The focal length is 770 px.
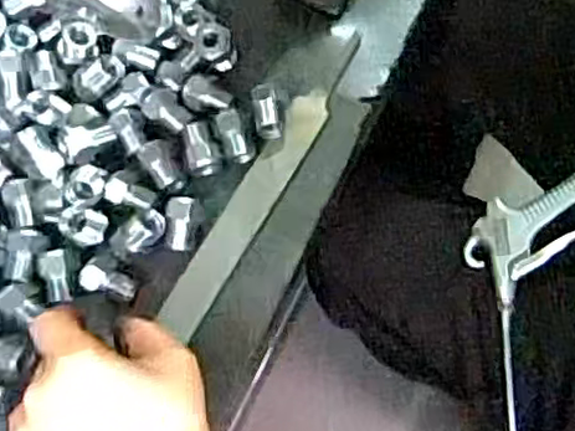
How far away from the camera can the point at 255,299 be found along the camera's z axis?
46.9 centimetres

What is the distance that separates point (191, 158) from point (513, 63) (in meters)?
0.267

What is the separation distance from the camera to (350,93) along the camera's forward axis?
18.74 inches

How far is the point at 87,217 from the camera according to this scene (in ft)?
1.537

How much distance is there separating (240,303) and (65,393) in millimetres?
119

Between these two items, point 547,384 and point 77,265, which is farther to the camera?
point 547,384

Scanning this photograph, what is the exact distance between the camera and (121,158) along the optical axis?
18.64 inches

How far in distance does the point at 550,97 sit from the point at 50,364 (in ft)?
1.300

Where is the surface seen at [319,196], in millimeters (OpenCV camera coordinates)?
(21, -12, 481)

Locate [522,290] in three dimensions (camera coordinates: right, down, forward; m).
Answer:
(0.170, 0.055, 0.539)

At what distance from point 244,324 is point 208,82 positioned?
0.146m

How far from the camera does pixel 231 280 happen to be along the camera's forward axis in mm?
466

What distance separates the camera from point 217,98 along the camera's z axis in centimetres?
47.1

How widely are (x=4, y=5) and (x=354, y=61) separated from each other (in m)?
0.218

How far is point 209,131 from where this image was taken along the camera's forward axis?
1.533 ft

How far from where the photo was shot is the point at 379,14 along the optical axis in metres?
0.486

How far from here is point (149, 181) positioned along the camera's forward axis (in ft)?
1.551

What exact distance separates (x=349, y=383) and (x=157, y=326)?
68.3 centimetres

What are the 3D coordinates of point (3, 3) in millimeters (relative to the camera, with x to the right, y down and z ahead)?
(-172, -132, 506)

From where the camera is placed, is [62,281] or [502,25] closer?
[62,281]

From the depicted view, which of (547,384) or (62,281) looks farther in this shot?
(547,384)
